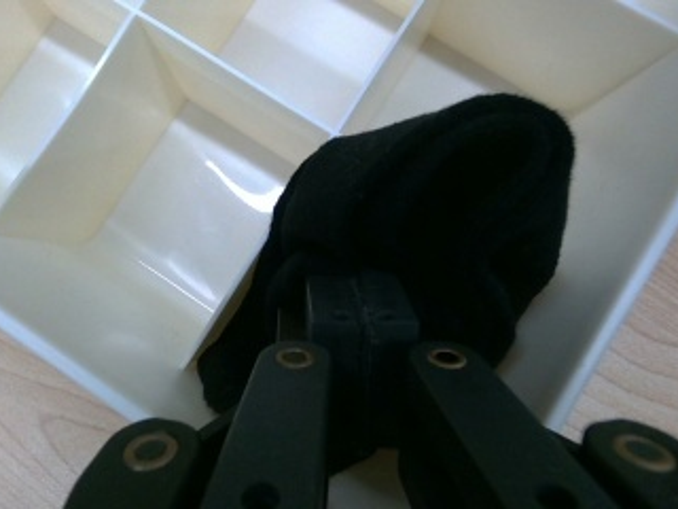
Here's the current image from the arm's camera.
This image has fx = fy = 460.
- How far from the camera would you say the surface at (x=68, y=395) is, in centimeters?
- 14.4 cm.
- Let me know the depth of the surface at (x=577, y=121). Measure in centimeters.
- 15.1 cm.
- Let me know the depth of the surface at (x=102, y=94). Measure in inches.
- 4.3 in.
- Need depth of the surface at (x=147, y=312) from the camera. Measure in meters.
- 0.126 m.
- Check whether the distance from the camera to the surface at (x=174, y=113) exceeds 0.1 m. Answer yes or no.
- Yes.
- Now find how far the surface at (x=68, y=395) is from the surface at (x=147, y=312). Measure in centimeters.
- 4.9 cm.
